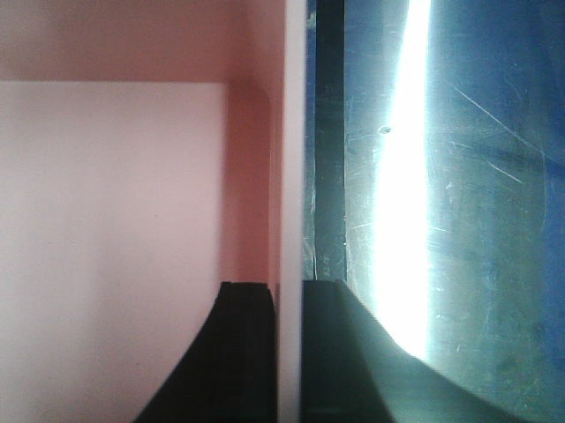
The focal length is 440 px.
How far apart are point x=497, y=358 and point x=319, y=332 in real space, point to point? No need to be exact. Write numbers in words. one hundred sixty-four millimetres
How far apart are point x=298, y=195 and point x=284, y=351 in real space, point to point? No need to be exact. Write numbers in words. thirty-two millimetres
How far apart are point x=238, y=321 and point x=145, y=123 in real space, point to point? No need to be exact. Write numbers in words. one hundred thirty-five millimetres
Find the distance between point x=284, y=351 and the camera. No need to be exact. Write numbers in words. seventy-nine millimetres
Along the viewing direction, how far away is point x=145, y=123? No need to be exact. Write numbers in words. one hundred ninety-eight millimetres
